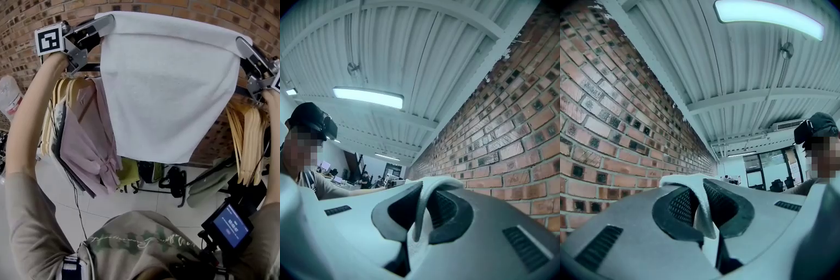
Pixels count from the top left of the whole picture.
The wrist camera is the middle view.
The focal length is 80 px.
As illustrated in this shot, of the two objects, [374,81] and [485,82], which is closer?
[485,82]

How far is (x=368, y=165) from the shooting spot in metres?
6.353

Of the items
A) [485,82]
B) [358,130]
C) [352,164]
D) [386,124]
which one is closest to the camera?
[485,82]

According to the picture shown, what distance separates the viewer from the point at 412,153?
3.825 metres

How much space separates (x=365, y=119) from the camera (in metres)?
2.070

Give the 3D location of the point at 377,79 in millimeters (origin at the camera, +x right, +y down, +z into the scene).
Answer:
(-691, -964, 1093)

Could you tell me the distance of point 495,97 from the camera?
370 millimetres

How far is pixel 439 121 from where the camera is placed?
171.0cm

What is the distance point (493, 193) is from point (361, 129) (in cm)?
347.0

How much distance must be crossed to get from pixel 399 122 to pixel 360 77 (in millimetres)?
1246

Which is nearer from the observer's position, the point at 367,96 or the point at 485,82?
the point at 485,82

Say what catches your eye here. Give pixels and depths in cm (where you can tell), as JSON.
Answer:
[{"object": "cap", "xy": [306, 116]}, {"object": "cloth", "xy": [430, 188], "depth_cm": 8.9}]

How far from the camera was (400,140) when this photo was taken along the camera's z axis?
284.9cm

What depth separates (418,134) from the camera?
2.318m

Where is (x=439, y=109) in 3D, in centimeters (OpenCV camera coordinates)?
(35.1, -56.5, 143.2)

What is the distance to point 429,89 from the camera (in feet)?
3.781

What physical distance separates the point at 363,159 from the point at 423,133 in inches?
265.68

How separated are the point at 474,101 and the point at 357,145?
5.153 metres
